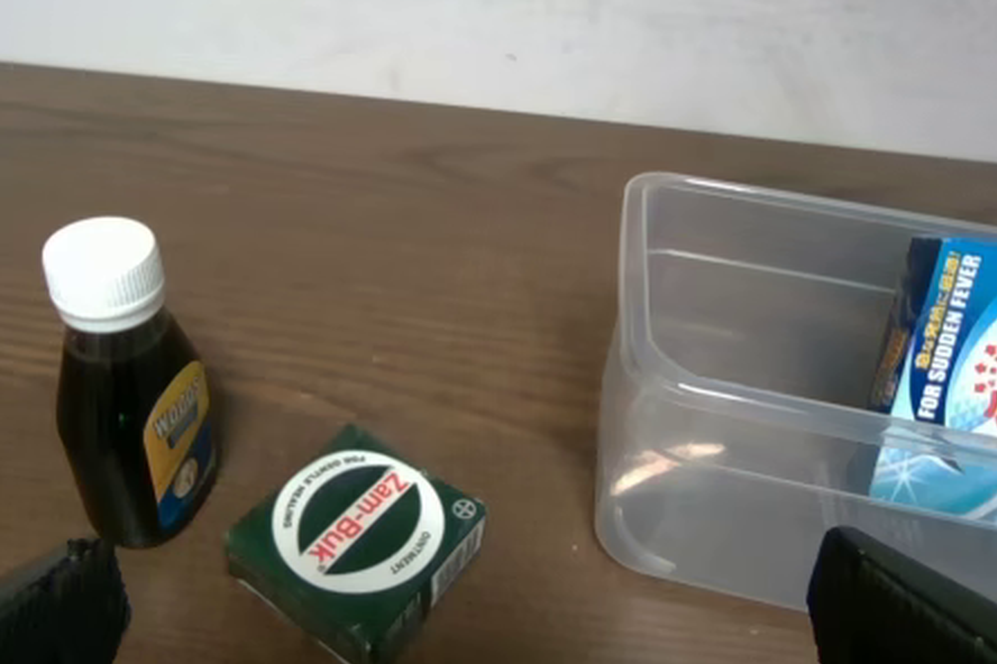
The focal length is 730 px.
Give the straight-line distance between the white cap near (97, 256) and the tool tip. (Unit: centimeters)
~15 cm
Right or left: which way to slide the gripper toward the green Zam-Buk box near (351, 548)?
Left
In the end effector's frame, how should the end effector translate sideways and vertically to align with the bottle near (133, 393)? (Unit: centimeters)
Left 9 cm / down 4 cm
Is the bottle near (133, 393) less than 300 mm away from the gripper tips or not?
Yes
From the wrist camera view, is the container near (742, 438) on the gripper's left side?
No
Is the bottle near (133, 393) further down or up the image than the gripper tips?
Up
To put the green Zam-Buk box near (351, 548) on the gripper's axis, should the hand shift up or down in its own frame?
Down
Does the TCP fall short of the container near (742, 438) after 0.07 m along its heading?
Yes
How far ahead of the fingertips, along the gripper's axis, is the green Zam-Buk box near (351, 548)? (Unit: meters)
~0.10 m
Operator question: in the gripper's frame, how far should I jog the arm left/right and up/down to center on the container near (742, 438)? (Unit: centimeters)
Right 8 cm / down 5 cm
